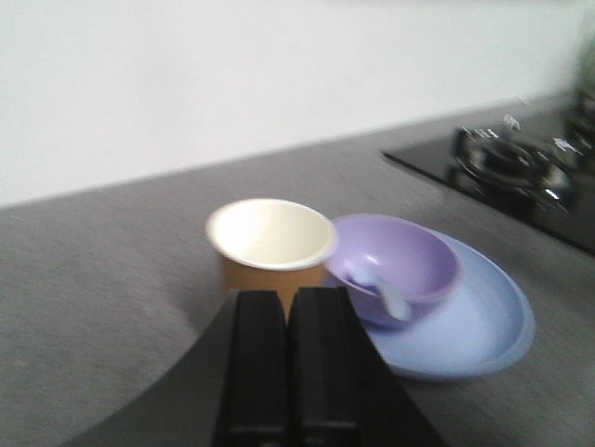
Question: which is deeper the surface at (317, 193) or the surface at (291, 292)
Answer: The surface at (317, 193).

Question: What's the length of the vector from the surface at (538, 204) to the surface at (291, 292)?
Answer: About 52.9 centimeters.

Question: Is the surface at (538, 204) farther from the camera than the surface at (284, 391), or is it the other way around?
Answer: The surface at (538, 204).

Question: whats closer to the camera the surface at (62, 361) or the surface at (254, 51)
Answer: The surface at (62, 361).

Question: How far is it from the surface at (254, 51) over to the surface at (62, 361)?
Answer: About 50.6 centimeters.

